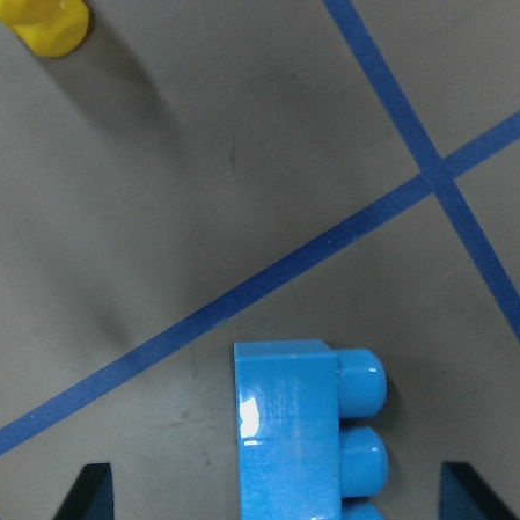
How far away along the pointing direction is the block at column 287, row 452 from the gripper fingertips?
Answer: 3.8 cm
